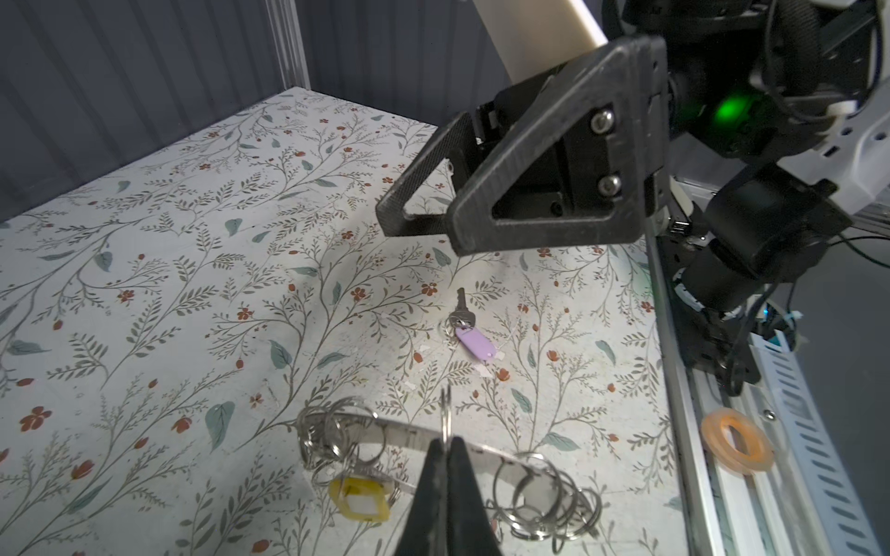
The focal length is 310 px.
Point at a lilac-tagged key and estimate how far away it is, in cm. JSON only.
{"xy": [471, 337], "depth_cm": 30.6}
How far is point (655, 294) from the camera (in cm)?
38.1
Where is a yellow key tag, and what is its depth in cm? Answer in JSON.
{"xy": [363, 504], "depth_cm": 21.4}
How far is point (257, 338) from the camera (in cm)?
28.6
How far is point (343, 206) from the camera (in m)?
0.420
